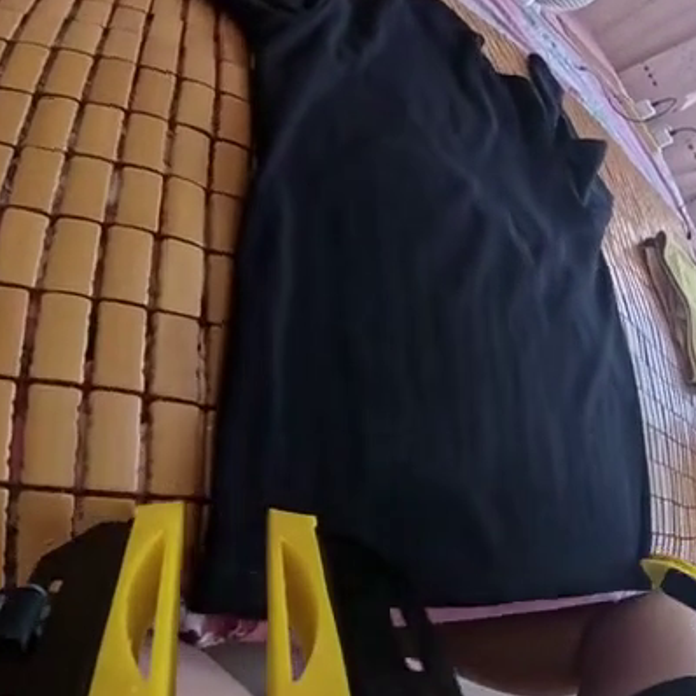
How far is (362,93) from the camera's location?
1.290 feet

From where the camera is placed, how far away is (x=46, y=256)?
196mm

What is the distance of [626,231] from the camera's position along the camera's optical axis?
78.3cm

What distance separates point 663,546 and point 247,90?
61.6 centimetres

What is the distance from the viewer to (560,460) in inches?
14.95

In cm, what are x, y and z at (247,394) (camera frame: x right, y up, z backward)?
(-4.6, -2.0, -22.4)

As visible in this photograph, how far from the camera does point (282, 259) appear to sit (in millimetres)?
268

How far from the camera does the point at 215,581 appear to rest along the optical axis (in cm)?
17.9

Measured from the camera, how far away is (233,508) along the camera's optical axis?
19.6 cm

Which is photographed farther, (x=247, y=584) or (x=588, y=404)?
(x=588, y=404)

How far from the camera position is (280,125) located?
0.308 meters

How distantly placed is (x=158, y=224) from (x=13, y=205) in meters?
0.071

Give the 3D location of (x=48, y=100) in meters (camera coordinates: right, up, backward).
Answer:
(-0.149, 0.148, -0.229)

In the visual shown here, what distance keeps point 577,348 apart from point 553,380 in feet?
0.243

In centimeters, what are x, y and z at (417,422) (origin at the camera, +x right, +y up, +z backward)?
(4.1, -4.1, -28.7)

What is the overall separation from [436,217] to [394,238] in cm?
6.2

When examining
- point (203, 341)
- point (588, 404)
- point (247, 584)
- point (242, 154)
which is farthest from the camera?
point (588, 404)

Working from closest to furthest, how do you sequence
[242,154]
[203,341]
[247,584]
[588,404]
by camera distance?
[247,584] < [203,341] < [242,154] < [588,404]

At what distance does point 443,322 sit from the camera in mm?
337

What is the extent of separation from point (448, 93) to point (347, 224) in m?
0.299

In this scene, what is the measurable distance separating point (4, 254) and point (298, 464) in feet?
0.544

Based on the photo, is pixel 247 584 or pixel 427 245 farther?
pixel 427 245
